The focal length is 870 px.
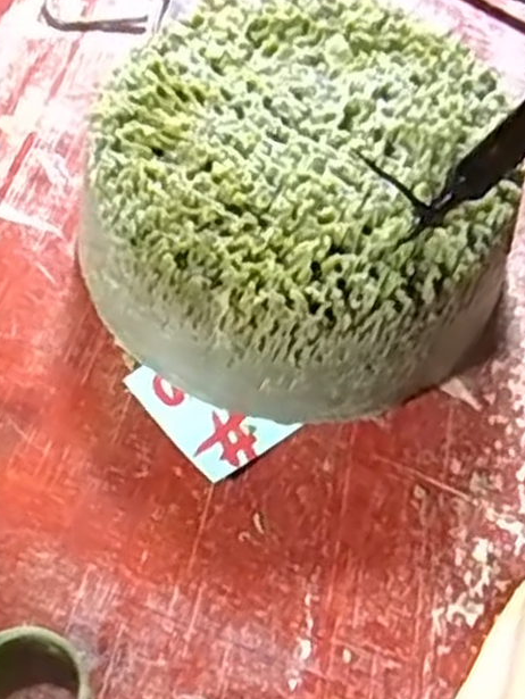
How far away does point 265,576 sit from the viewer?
0.197m

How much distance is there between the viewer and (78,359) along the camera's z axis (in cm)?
22.1

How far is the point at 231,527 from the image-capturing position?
202mm

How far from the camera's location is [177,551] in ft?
0.650

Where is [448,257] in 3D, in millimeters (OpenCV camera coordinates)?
(40, -20, 191)

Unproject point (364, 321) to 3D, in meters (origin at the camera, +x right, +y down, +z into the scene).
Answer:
(0.022, -0.006, 0.188)

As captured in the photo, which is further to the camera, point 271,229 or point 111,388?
point 111,388

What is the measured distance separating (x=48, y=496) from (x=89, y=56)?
144mm

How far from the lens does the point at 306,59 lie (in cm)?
21.4

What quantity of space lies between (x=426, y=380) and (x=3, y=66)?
6.35 inches

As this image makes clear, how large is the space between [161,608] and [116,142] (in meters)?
0.108

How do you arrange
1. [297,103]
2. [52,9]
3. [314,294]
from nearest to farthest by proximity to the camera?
[314,294], [297,103], [52,9]

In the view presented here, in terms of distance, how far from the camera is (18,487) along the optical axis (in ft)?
0.668

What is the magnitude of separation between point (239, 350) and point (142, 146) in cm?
5.2

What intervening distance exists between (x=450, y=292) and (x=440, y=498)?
0.165 feet

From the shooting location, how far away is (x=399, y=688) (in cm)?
18.7

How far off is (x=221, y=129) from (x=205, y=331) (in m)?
0.048

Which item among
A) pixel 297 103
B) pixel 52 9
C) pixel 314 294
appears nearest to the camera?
pixel 314 294

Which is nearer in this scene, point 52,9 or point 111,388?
point 111,388

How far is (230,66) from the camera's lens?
215 millimetres

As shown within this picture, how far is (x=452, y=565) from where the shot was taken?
0.201 m

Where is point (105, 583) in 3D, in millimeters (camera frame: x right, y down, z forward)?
(-36, 53, 193)

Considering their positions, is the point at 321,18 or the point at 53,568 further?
the point at 321,18
